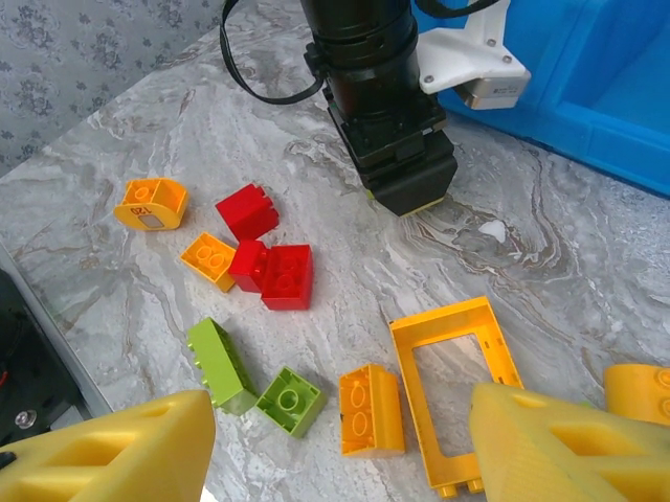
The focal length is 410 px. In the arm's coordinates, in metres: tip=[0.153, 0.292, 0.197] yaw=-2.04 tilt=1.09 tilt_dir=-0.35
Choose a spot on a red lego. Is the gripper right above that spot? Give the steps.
Red lego: at (247, 211)
Where the gripper would land: (409, 492)
Gap right in the picture ≈ -0.108 m
Gap up in the picture ≈ 0.203 m
Picture right, in the arm's axes = (cos(yaw), sin(yaw)) = (cos(-2.04), sin(-2.04)) = (-0.452, -0.892)
Picture up, in the arm's axes = (-sin(yaw), cos(yaw)) = (0.892, -0.452)
Move = gap right × picture right + gap up × picture up = -0.108 × (-0.452, -0.892) + 0.203 × (0.892, -0.452) = (0.230, 0.005) m
Target = tip + move = (0.153, 0.292) + (0.230, 0.005) = (0.383, 0.297) m
Distance to move = √(0.230² + 0.005²) = 0.230 m
Lined up (within 0.02 m)? 0.230 ≥ 0.02, so no
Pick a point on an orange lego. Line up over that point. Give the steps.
Orange lego: at (371, 417)
Where the gripper would land: (409, 492)
Gap right in the picture ≈ -0.016 m
Gap up in the picture ≈ 0.036 m
Picture right, in the arm's axes = (cos(yaw), sin(yaw)) = (cos(-2.04), sin(-2.04)) = (-0.452, -0.892)
Picture up, in the arm's axes = (-sin(yaw), cos(yaw)) = (0.892, -0.452)
Move = gap right × picture right + gap up × picture up = -0.016 × (-0.452, -0.892) + 0.036 × (0.892, -0.452) = (0.039, -0.002) m
Target = tip + move = (0.153, 0.292) + (0.039, -0.002) = (0.192, 0.290) m
Distance to move = √(0.039² + (-0.002)²) = 0.039 m
Lined up before moving (within 0.02 m)? 0.039 ≥ 0.02, so no
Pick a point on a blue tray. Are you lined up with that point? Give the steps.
Blue tray: at (610, 122)
Where the gripper would land: (409, 492)
Gap right in the picture ≈ 0.170 m
Gap up in the picture ≈ 0.212 m
Picture right, in the arm's axes = (cos(yaw), sin(yaw)) = (cos(-2.04), sin(-2.04)) = (-0.452, -0.892)
Picture up, in the arm's axes = (-sin(yaw), cos(yaw)) = (0.892, -0.452)
Move = gap right × picture right + gap up × picture up = 0.170 × (-0.452, -0.892) + 0.212 × (0.892, -0.452) = (0.112, -0.247) m
Target = tip + move = (0.153, 0.292) + (0.112, -0.247) = (0.265, 0.045) m
Distance to move = √(0.112² + (-0.247)²) = 0.271 m
Lined up (within 0.02 m)? 0.271 ≥ 0.02, so no
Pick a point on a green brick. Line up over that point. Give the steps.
Green brick: at (226, 379)
Where the gripper would land: (409, 492)
Gap right in the picture ≈ -0.108 m
Gap up in the picture ≈ 0.064 m
Picture right, in the arm's axes = (cos(yaw), sin(yaw)) = (cos(-2.04), sin(-2.04)) = (-0.452, -0.892)
Picture up, in the arm's axes = (-sin(yaw), cos(yaw)) = (0.892, -0.452)
Move = gap right × picture right + gap up × picture up = -0.108 × (-0.452, -0.892) + 0.064 × (0.892, -0.452) = (0.106, 0.067) m
Target = tip + move = (0.153, 0.292) + (0.106, 0.067) = (0.259, 0.359) m
Distance to move = √(0.106² + 0.067²) = 0.125 m
Lined up before moving (within 0.02 m)? 0.125 ≥ 0.02, so no
